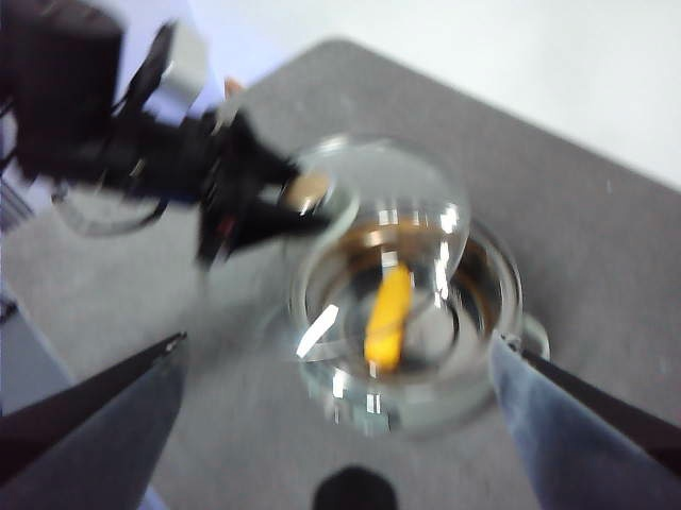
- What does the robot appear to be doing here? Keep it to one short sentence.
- A robot arm is holding a glass lid by its knob over a pot.
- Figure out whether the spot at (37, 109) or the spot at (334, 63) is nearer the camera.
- The spot at (37, 109)
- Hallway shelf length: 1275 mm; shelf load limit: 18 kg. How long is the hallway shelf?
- 1275 mm
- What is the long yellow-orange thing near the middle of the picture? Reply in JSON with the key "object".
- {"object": "an elongated yellow-orange item that looks like a toy ear of corn"}
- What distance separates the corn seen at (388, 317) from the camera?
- 53 centimeters
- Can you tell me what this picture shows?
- A dark robot gripper holds a clear lid at a shiny metal pot with a yellow-orange item showing through the glass, all on a grey surface, with parts of the wrist-mounted gripper at the lower edges.
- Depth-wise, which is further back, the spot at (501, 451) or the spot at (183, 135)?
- The spot at (501, 451)
